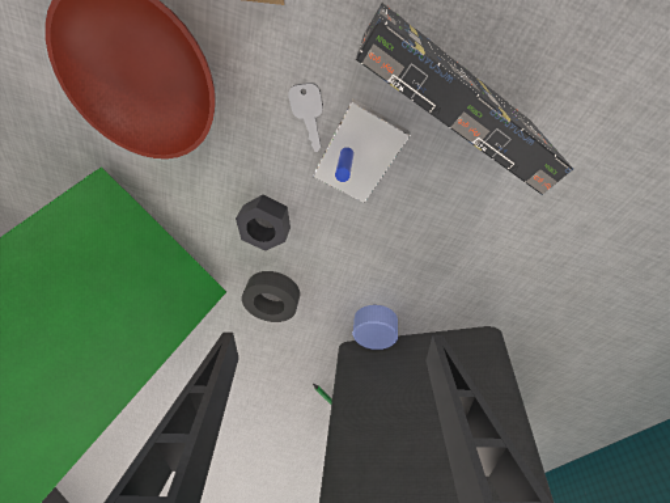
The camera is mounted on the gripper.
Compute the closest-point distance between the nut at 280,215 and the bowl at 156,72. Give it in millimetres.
59 mm
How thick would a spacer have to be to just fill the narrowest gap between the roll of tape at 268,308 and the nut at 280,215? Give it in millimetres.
44 mm
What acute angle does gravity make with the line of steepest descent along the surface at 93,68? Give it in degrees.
49°
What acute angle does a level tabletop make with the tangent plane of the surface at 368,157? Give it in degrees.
0°
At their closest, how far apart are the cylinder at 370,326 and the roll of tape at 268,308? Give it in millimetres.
61 mm
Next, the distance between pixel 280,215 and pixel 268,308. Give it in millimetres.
125 mm
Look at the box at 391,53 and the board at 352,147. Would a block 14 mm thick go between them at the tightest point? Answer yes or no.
Yes
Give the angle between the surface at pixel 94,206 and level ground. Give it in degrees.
61°
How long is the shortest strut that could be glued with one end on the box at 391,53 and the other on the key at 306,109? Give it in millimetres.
41 mm
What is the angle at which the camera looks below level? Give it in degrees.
49°
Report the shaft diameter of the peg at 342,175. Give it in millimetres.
10 mm
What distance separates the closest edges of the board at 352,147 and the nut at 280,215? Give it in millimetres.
41 mm
